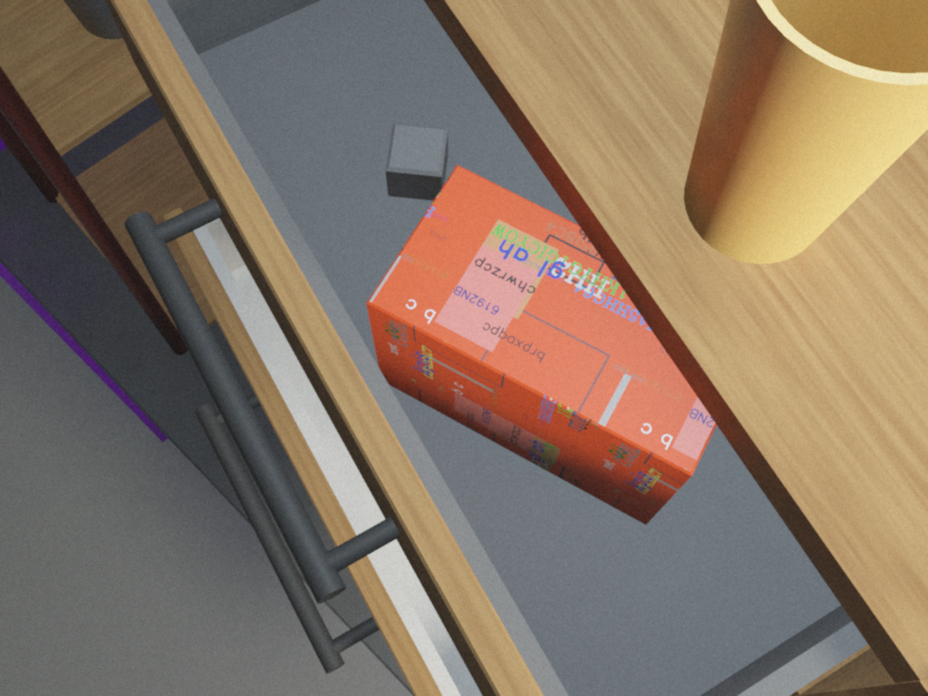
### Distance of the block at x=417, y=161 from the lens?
42.3cm.

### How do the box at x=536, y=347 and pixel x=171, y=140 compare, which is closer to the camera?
The box at x=536, y=347.

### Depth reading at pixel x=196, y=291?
89.2cm.

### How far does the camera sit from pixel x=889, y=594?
28.6cm.

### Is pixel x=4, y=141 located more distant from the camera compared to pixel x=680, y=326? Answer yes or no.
Yes.

